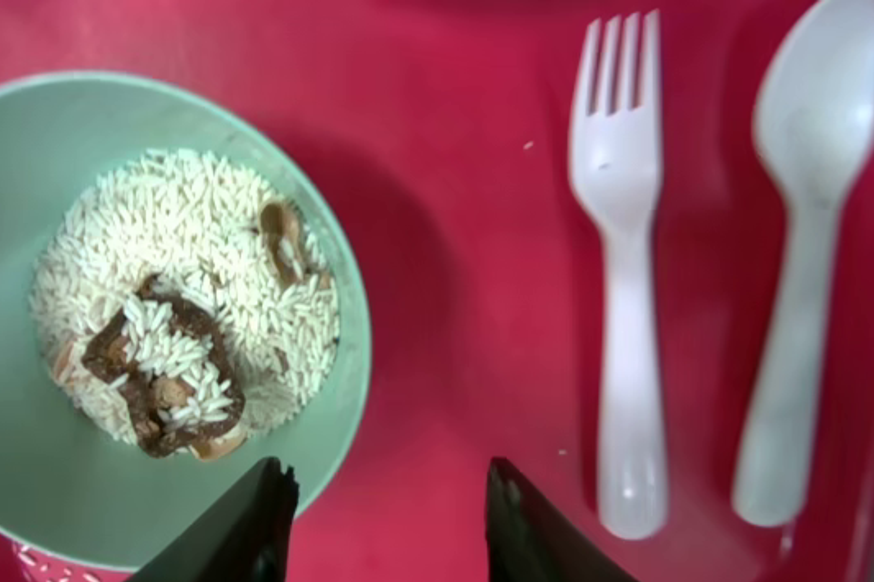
With the gripper as reference, the white spoon sits to the right.
Counting only the direction the gripper points, the white spoon is ahead of the jaw tips by 8.3 cm.
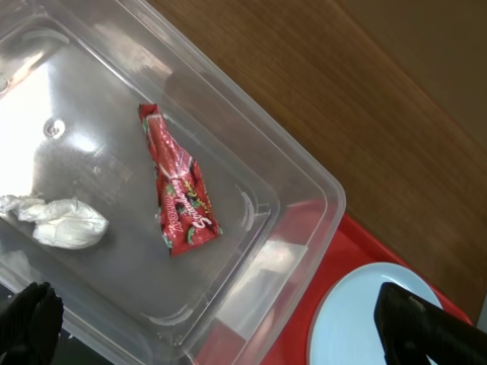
With the gripper as reference, the red wrapper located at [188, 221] sits to the left.
Counting only the direction the gripper points, the red wrapper is ahead of the jaw tips by 18.0 cm.
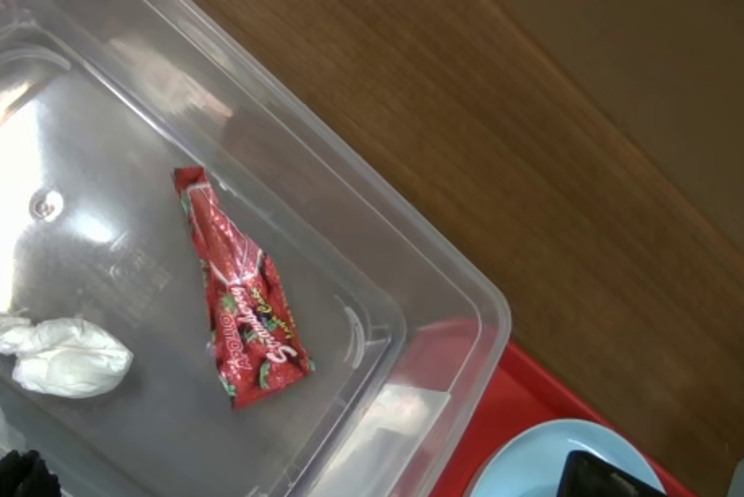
With the gripper as reference, the red snack wrapper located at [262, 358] sits to the left.
Counting only the direction the gripper points, the red snack wrapper is ahead of the jaw tips by 17.9 cm.
